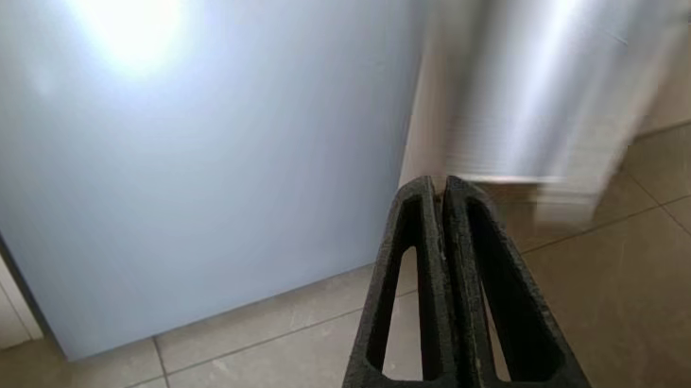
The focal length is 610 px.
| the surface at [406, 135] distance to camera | 103.4 cm |
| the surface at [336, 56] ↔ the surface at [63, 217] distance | 43.2 cm |
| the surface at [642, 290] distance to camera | 128.4 cm |
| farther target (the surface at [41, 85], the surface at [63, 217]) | the surface at [63, 217] |
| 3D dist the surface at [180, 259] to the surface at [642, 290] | 95.6 cm |
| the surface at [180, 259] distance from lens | 100.7 cm |
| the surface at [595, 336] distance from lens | 119.8 cm |
